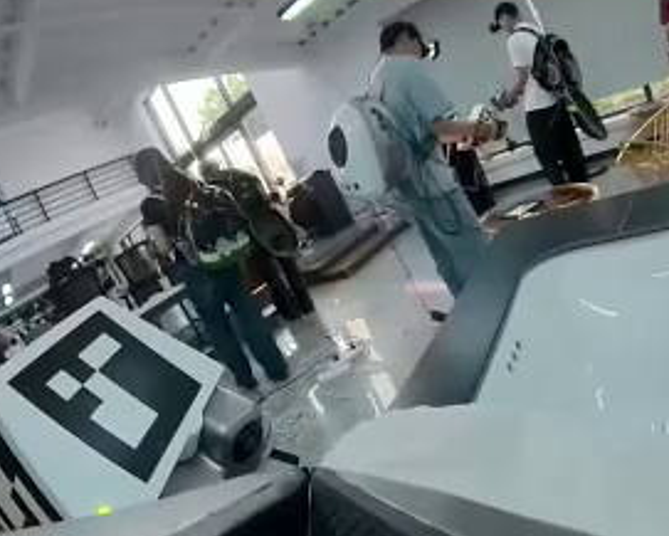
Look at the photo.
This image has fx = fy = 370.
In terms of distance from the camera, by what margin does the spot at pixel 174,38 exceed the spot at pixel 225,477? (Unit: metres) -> around 3.13 meters
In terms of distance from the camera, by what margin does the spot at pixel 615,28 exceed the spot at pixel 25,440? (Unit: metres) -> around 2.94 meters
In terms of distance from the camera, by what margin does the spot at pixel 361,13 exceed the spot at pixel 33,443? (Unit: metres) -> around 4.21 meters
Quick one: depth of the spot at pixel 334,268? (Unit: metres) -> around 3.93 meters
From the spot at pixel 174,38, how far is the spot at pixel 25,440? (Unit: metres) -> around 4.25 meters
